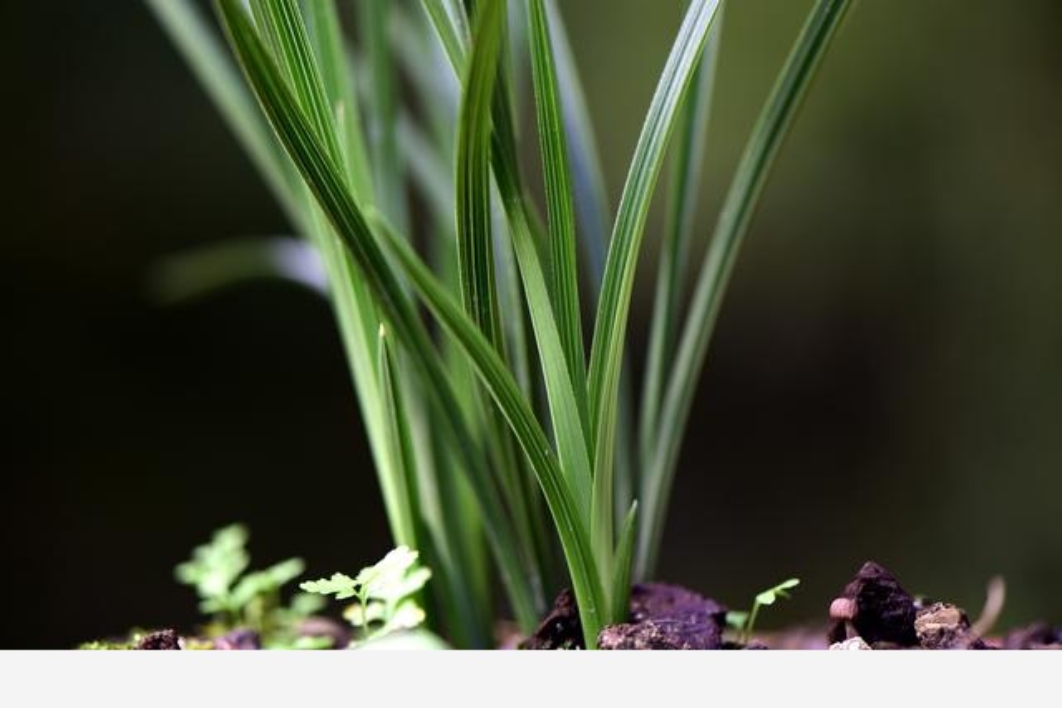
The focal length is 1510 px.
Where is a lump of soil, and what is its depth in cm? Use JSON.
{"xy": [643, 624], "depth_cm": 28.7}
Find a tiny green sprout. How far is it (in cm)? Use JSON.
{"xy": [380, 594], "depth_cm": 28.3}
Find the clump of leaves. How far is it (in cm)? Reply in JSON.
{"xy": [244, 589], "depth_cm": 35.5}
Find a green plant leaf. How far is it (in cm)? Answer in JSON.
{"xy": [623, 567], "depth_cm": 28.9}
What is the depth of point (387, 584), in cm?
28.1
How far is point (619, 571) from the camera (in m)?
0.29
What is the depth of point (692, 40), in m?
0.27
